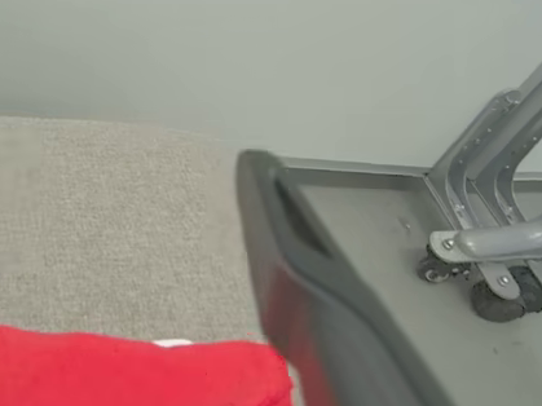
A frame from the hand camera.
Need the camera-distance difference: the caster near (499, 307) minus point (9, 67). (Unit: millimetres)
290
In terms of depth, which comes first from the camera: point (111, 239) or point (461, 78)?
point (111, 239)
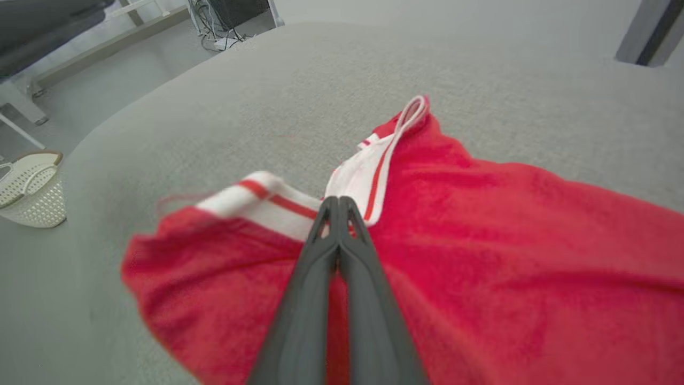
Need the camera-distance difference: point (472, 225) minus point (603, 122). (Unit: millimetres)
-56
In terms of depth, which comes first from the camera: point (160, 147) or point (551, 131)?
point (551, 131)
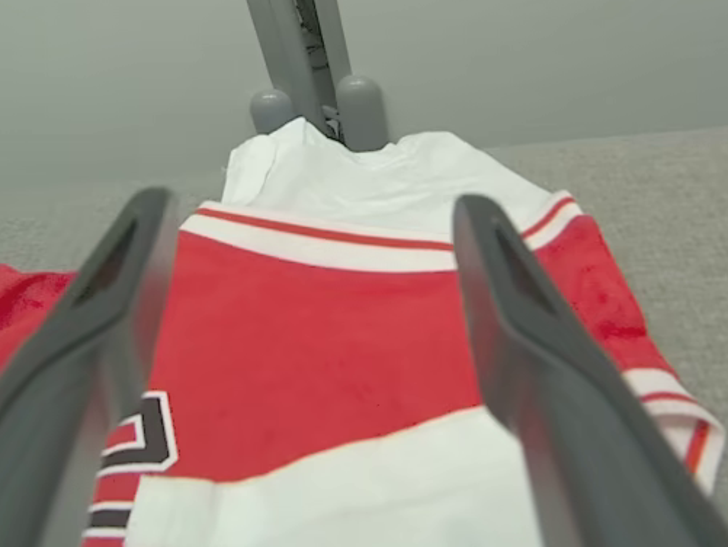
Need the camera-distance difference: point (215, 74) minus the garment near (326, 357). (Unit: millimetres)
365
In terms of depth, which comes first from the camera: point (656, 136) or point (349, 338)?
point (349, 338)
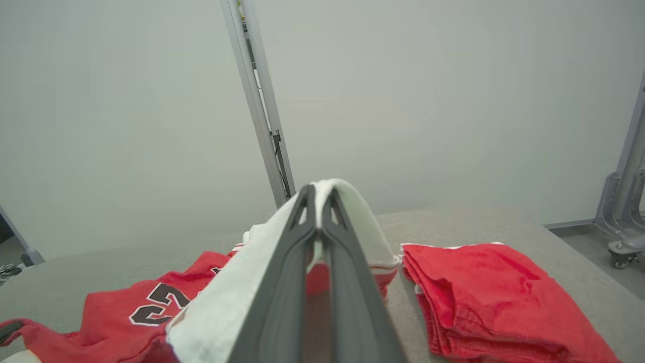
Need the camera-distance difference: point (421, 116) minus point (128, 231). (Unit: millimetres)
-159
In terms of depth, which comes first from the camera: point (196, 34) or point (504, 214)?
point (504, 214)
